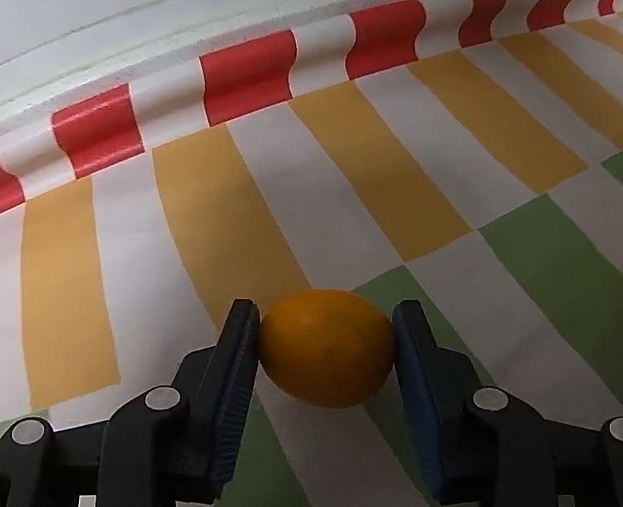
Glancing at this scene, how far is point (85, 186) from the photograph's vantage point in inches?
7.78

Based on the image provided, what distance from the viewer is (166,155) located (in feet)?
0.67

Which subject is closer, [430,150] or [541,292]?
[541,292]

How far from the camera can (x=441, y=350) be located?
0.10 meters

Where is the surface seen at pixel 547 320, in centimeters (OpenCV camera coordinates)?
(8.0, 2.5, 14.2)

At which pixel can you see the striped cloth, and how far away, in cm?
(481, 211), 17.2 cm

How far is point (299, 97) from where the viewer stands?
22.1 centimetres

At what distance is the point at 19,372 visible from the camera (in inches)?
5.69

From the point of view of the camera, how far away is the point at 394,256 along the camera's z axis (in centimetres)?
16.4

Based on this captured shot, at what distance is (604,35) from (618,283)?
0.700ft

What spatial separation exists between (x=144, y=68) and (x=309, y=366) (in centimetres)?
14.9

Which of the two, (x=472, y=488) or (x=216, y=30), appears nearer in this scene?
(x=472, y=488)

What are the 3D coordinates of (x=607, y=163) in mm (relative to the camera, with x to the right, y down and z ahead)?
(139, -38, 181)

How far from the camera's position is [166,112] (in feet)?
0.65

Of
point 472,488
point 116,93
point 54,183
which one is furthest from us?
point 54,183

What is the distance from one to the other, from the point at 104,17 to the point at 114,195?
0.08 meters

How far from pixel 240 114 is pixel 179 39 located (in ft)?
0.16

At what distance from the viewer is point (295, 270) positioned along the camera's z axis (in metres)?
0.16
